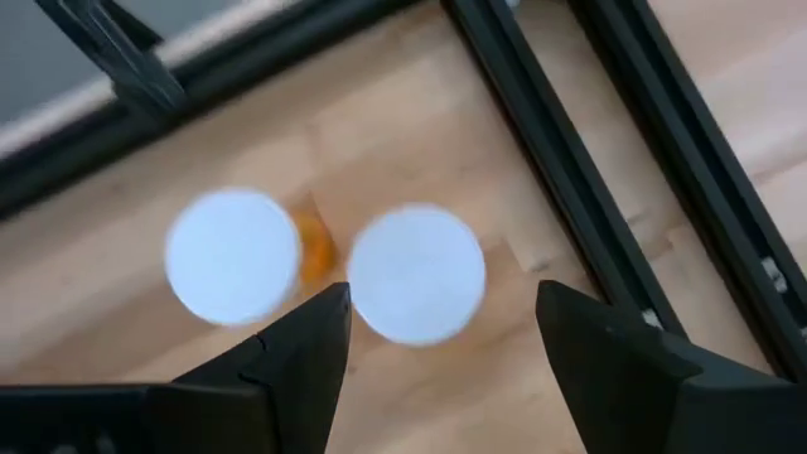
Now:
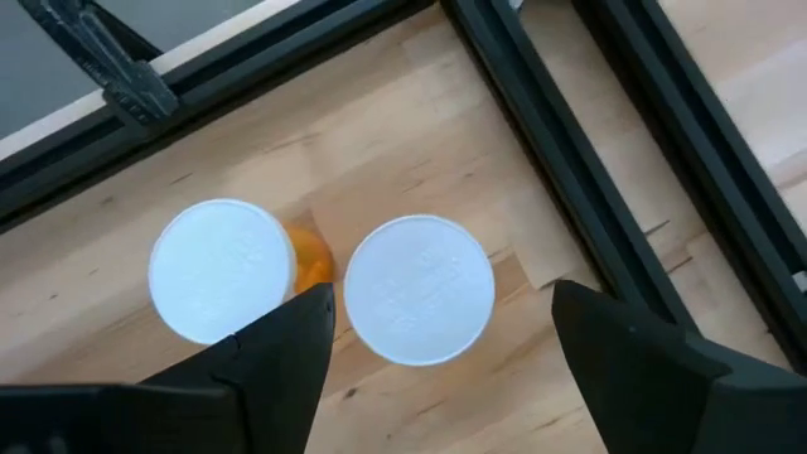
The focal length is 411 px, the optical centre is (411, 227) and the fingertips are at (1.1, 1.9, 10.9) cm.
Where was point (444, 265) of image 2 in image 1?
[440, 253]
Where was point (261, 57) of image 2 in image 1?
[264, 49]
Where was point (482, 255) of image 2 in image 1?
[474, 242]
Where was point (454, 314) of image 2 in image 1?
[447, 298]
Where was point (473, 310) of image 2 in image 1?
[464, 294]
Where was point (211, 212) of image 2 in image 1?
[223, 203]
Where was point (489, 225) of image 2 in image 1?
[482, 212]
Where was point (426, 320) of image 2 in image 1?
[424, 302]
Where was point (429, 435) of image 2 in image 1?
[424, 407]
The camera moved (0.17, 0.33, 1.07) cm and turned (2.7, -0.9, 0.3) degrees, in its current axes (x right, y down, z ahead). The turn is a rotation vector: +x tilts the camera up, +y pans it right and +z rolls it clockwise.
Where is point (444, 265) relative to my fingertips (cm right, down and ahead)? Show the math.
Same point in image 1: (440, 253)
Lens distortion: small
Without the rotation = (440, 253) rotated by (-2.7, 0.9, -0.3) degrees = (447, 272)
Parallax in y = 272 - 265 = 7 px, too small to triangulate
Estimated depth ≈ 11.6 cm
Right of the camera = (x - centre x) × depth / focal length = (444 - 411) × 11.6 / 411 = 0.9 cm
Down from the camera = (y - centre y) × depth / focal length = (265 - 227) × 11.6 / 411 = 1.1 cm
From the fingertips = (right, down, depth) - fingertips = (0.9, 1.1, 11.6) - (1.1, 1.9, 10.9) = (-0.2, -0.8, 0.7) cm
Is that point where the fingertips would close? maybe
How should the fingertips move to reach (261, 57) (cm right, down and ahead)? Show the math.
Same point in image 1: (264, 49)
Lens distortion: small
Without the rotation = (264, 49) rotated by (-2.7, 0.9, -0.3) degrees = (273, 73)
Parallax in y = 73 - 57 = 16 px
Pixels from centre = 73 - 227 = -154 px
Depth = (focal length × move down - pixels from centre × move ahead) / parallax = (411 × 0.33 - (-154) × 1.07) / 16 = (135.63 - (-164.78)) / 16 = 300.41 / 16 = 18.8 cm
Right of the camera = (x - centre x) × depth / focal length = (261 - 411) × 18.8 / 411 = -6.9 cm
Down from the camera = (y - centre y) × depth / focal length = (57 - 227) × 18.8 / 411 = -7.8 cm
From the fingertips = (right, down, depth) - fingertips = (-6.9, -7.8, 18.8) - (1.1, 1.9, 10.9) = (-8.0, -9.7, 7.9) cm
Is that point where the fingertips would close? no
